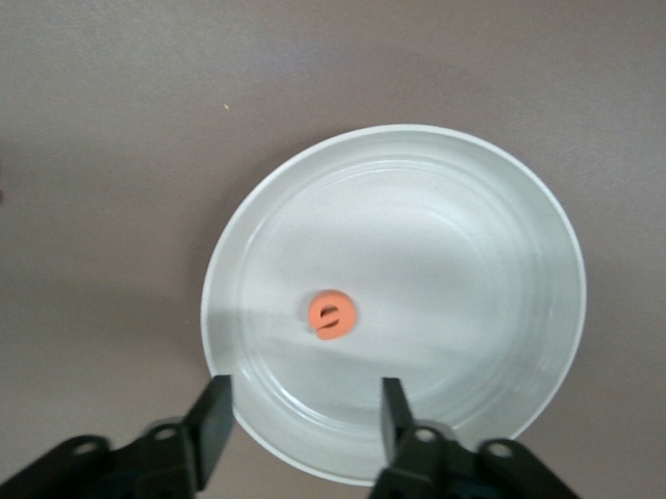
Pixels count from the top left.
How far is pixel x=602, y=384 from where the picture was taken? From where the picture was taken, pixel x=602, y=384 is about 25.1 cm away.
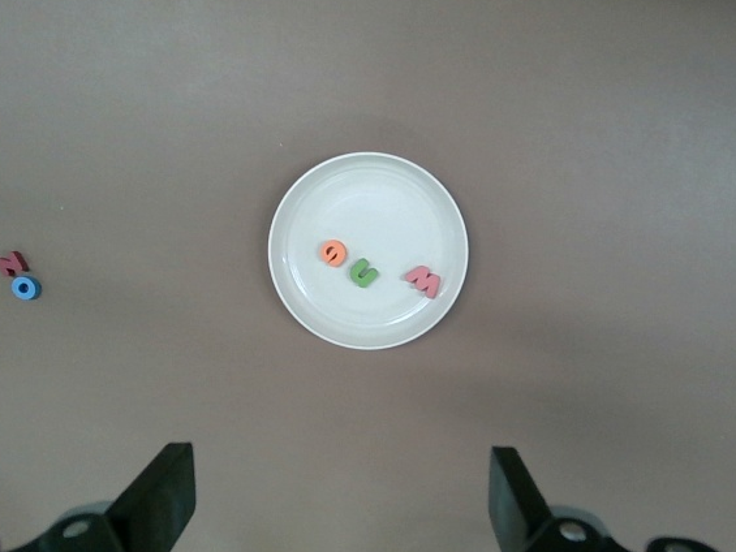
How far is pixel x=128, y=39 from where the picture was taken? From where the picture was taken, pixel x=128, y=39 is about 49.2 cm away.
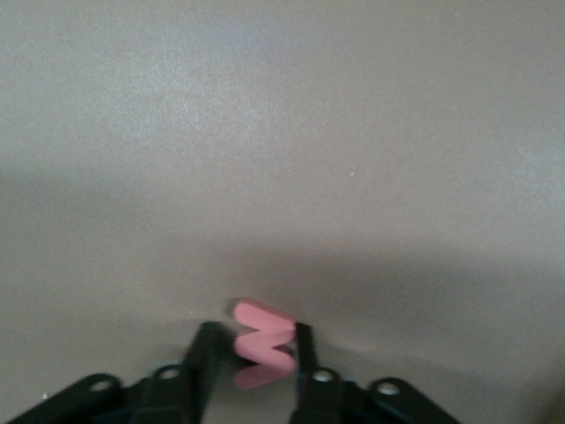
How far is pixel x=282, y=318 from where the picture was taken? From where the picture was taken, pixel x=282, y=318 is about 15.0 cm away.
